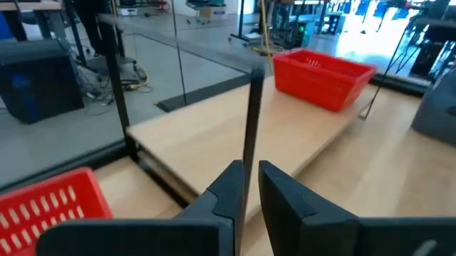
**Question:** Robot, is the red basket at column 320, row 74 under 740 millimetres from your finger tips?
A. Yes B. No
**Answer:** A. Yes

